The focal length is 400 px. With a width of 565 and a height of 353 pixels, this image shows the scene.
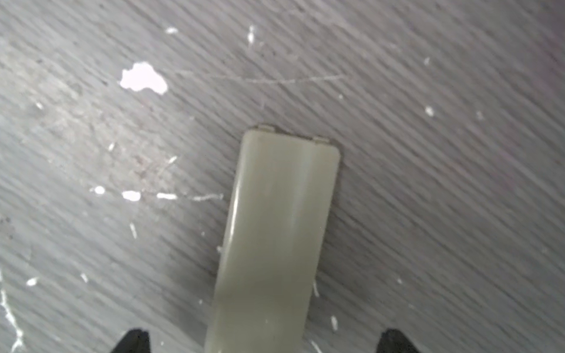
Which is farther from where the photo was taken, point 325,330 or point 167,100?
point 325,330

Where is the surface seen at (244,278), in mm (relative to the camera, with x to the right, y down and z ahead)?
(-10, 23, 101)

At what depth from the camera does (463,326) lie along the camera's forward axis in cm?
11.4

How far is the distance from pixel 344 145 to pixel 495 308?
2.33 inches

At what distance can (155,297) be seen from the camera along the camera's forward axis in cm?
11.1

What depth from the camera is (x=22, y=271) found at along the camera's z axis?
109 mm

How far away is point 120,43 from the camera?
0.288 feet

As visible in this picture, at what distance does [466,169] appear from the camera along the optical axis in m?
0.099

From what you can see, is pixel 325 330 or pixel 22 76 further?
pixel 325 330

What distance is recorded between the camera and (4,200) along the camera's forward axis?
0.333 ft

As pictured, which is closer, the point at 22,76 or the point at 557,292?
the point at 22,76

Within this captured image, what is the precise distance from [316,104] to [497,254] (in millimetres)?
60

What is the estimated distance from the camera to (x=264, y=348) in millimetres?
105

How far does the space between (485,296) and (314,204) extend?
0.053 meters

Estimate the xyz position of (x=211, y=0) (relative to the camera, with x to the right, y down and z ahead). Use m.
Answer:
(-0.016, -0.037, 0.085)

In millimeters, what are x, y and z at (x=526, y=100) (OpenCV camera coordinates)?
(57, -17, 93)

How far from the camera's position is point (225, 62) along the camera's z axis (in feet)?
0.293

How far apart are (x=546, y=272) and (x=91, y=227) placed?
4.66 inches

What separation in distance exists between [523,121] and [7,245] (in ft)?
0.440

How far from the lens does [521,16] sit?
0.086 m

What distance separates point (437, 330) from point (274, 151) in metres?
0.066
